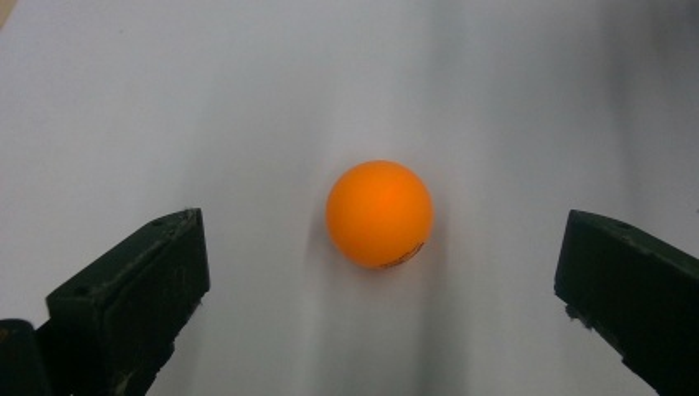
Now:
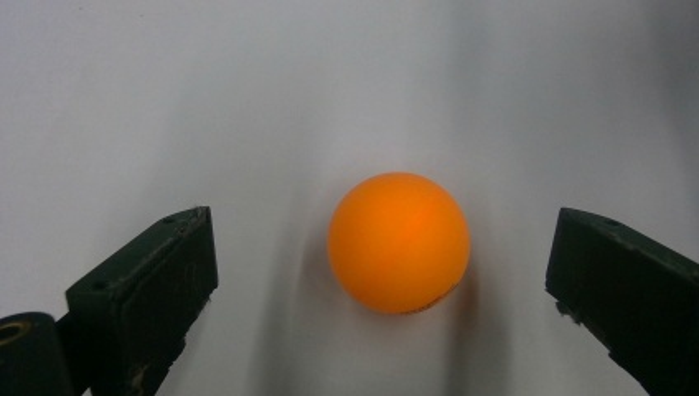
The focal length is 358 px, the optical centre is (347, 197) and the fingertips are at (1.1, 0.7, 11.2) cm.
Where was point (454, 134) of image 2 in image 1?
[431, 128]
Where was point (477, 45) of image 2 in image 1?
[453, 48]
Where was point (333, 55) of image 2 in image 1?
[332, 62]
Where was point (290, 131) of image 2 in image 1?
[296, 130]
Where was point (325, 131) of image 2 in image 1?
[324, 129]
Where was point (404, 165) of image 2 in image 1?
[388, 154]
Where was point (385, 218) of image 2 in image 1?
[364, 196]
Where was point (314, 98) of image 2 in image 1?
[315, 100]
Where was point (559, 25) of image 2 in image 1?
[525, 28]
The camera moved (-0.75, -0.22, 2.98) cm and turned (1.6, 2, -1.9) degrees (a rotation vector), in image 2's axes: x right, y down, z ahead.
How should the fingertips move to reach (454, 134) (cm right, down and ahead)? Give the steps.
In image 1: (431, 128)
Lens distortion: small
Corrected for the turn = (431, 128) rotated by (-1.6, -2, 1.9) degrees = (420, 141)
Parallax in x = 420 − 454 = -34 px
Pixels from centre = 420 − 347 = 73 px
Depth = (focal length × move right − pixels from centre × move ahead) ÷ parallax = (358 × (-0.75) − 73 × 2.98) ÷ (-34) = (-268.5 − 217.54) ÷ (-34) = -486.04 ÷ (-34) = 14.3 cm
Right of the camera = (x − centre x) × depth ÷ focal length = (454 − 347) × 14.3 ÷ 358 = 4.3 cm
Down from the camera = (y − centre y) × depth ÷ focal length = (134 − 197) × 14.3 ÷ 358 = -2.5 cm
Offset = (right, down, depth) − fingertips = (4.3, -2.5, 14.3) − (1.1, 0.7, 11.2) = (3.2, -3.2, 3.1) cm
Is that point where the fingertips would close? no
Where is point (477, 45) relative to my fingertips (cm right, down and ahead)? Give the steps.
In image 1: (453, 48)
Lens distortion: small
Corrected for the turn = (453, 48) rotated by (-1.6, -2, 1.9) degrees = (443, 64)
Parallax in x = 443 − 477 = -34 px
Pixels from centre = 443 − 347 = 96 px
Depth = (focal length × move right − pixels from centre × move ahead) ÷ parallax = (358 × (-0.75) − 96 × 2.98) ÷ (-34) = (-268.5 − 286.08) ÷ (-34) = -554.58 ÷ (-34) = 16.3 cm
Right of the camera = (x − centre x) × depth ÷ focal length = (477 − 347) × 16.3 ÷ 358 = 5.9 cm
Down from the camera = (y − centre y) × depth ÷ focal length = (45 − 197) × 16.3 ÷ 358 = -6.9 cm
Offset = (right, down, depth) − fingertips = (5.9, -6.9, 16.3) − (1.1, 0.7, 11.2) = (4.8, -7.6, 5.1) cm
Is that point where the fingertips would close? no
